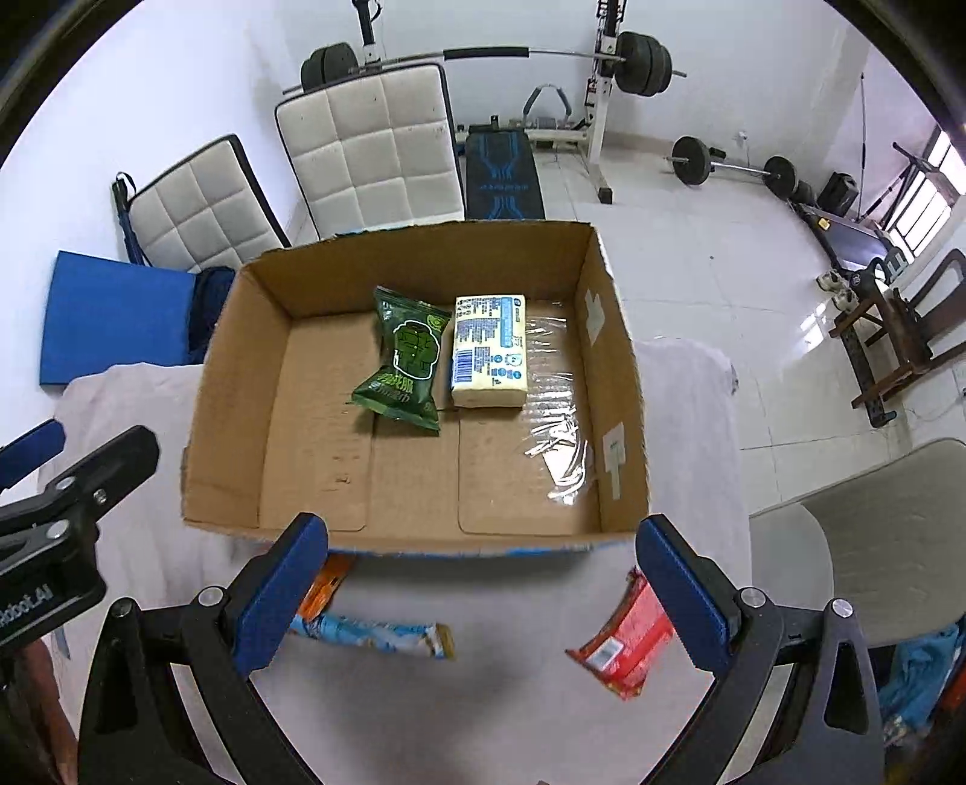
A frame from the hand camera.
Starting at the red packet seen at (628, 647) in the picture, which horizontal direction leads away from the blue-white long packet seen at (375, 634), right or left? right
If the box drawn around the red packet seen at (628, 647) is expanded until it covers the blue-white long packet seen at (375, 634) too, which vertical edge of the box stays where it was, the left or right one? right
